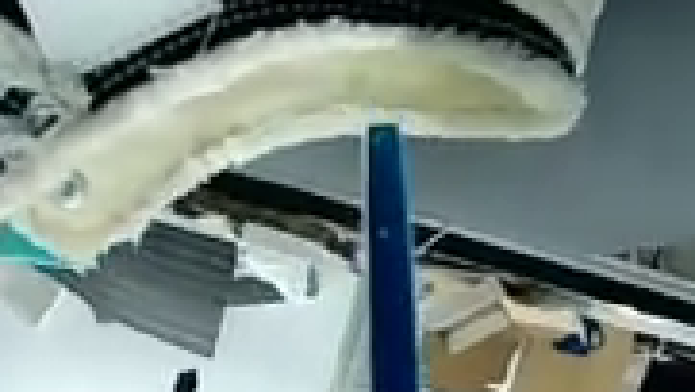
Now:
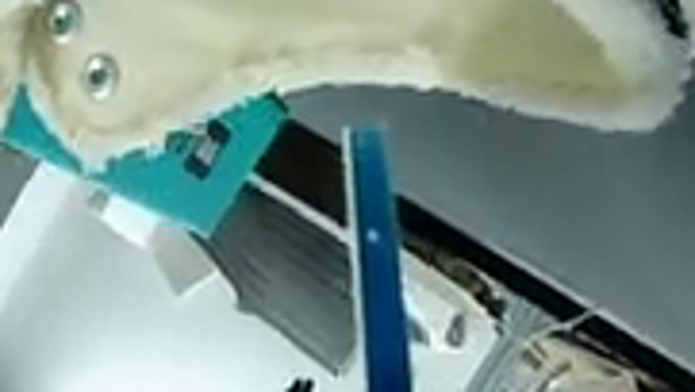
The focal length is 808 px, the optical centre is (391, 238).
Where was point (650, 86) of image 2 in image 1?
[558, 112]
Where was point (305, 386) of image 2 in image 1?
[189, 377]
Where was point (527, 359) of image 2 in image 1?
hidden
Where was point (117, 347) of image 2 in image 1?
out of view
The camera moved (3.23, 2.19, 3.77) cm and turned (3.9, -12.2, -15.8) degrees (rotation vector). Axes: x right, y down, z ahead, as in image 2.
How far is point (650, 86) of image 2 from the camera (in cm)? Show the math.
Same point in image 1: (558, 112)
Lens distortion: too large to triangulate
Estimated depth ~ 11.4 cm
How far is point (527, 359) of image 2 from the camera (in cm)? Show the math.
Same point in image 1: hidden, so can't triangulate
Estimated depth ~ 154.7 cm
